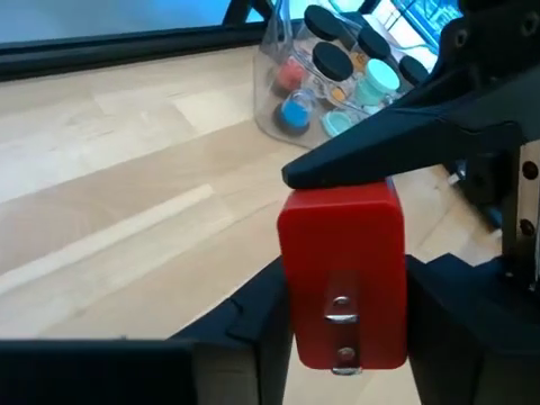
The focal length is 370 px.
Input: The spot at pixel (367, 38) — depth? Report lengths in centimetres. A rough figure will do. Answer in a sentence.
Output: It's 41 centimetres away.
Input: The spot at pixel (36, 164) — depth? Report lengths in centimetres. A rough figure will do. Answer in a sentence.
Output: It's 29 centimetres away.
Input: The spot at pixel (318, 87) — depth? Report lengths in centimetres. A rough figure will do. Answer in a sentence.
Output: It's 36 centimetres away.
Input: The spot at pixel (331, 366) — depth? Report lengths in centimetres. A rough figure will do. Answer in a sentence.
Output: It's 9 centimetres away.
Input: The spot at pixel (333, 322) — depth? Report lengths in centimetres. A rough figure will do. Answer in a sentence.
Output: It's 8 centimetres away.
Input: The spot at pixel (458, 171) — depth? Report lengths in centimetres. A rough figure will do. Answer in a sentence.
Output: It's 53 centimetres away.
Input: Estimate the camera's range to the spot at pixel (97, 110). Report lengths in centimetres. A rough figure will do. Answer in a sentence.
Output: I'd say 33 centimetres.
